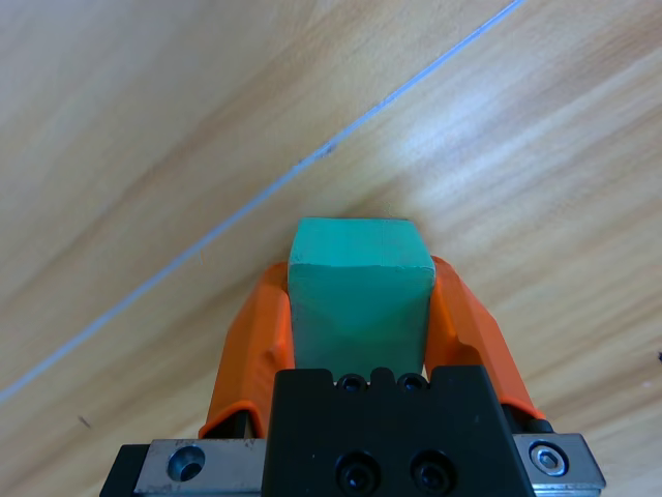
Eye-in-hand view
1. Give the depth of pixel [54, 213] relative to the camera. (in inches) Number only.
5.9
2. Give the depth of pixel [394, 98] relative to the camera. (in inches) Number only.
5.2
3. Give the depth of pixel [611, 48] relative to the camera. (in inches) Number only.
4.9
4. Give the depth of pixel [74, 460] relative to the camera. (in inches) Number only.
8.0
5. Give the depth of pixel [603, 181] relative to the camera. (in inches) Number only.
5.6
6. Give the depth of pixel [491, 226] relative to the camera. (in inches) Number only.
5.9
